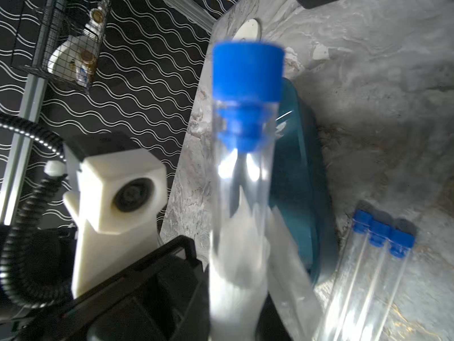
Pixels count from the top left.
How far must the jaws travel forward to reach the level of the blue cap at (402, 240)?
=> 2.2 in
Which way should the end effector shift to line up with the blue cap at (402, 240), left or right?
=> right
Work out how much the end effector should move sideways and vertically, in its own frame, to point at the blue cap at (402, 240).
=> right 5.5 in, then down 1.3 in
